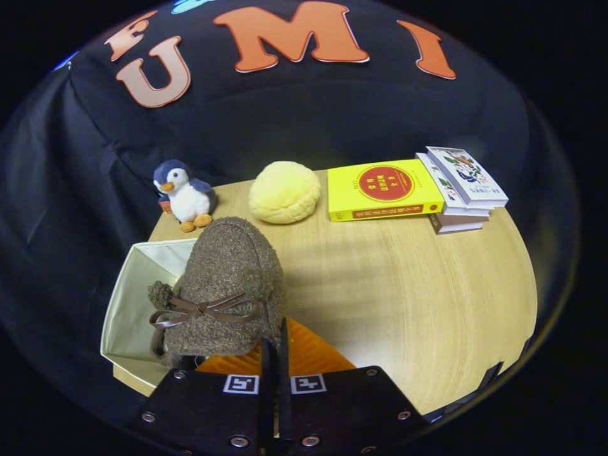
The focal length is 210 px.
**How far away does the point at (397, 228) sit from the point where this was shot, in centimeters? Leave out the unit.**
44.5

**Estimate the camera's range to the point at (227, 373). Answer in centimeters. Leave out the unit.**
6.8

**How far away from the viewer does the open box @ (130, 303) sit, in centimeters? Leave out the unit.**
25.9

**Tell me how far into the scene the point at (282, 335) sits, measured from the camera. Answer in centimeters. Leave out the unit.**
10.9

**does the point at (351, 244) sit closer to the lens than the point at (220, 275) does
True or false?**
False.

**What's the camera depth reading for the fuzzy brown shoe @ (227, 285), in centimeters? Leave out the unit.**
12.4

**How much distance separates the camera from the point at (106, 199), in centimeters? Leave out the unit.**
59.5

